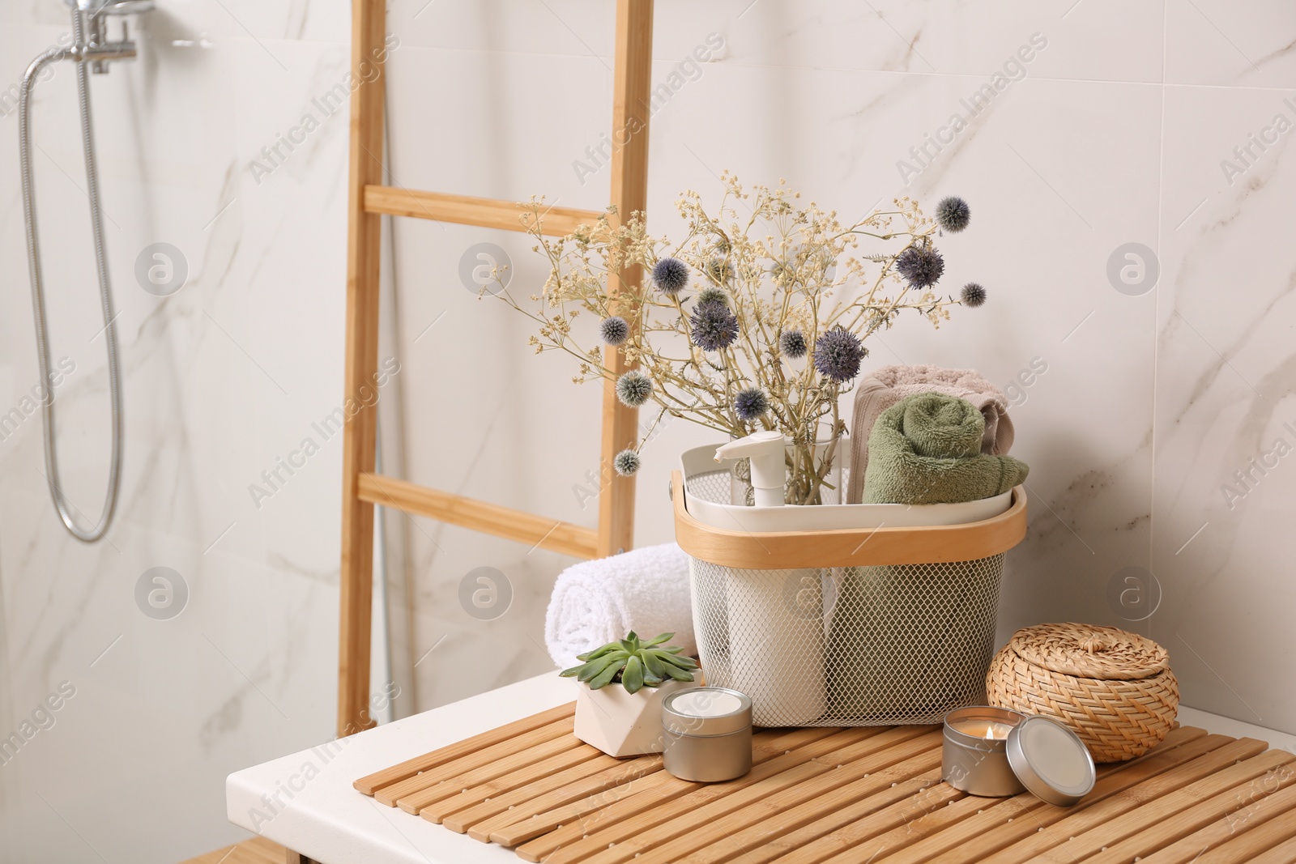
i need the depth for the mesh storage basket seen at [842, 610]
Round it. Use a full sentence.
The distance from the camera to the mesh storage basket seen at [842, 610] is 1.3 meters.

the white soap dispenser seen at [770, 611] vs the chrome shower hose, which is further away
Use a full sentence.
As for the white soap dispenser seen at [770, 611] and the chrome shower hose, the farther away is the chrome shower hose.

How far from the camera would you say the woven rattan basket seen at [1089, 684] is? Round it. Use a full sentence.
The distance from the camera to the woven rattan basket seen at [1089, 684] is 1.2 meters.

hey which is further back, the rattan basket lid seen at [1090, 652] or the spot at pixel [775, 86]
Use a full sentence.
As for the rattan basket lid seen at [1090, 652] and the spot at pixel [775, 86], the farther away is the spot at pixel [775, 86].

How far does the camera sit from the spot at pixel [43, 338]? Round it. Use a full sentence.
The camera is separated from the spot at pixel [43, 338] by 2.1 meters.

please estimate depth for the spot at pixel [997, 62]
Round it. Use a full sentence.
The distance between the lens and the spot at pixel [997, 62] is 1.4 meters.

